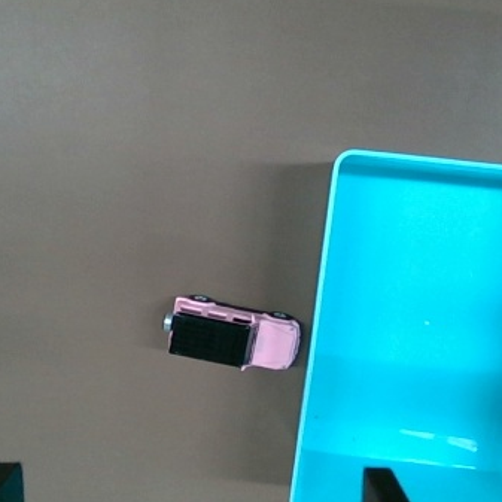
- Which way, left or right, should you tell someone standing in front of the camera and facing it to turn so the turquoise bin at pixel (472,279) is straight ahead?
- Left.
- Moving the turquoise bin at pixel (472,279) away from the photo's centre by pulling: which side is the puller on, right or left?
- Right.
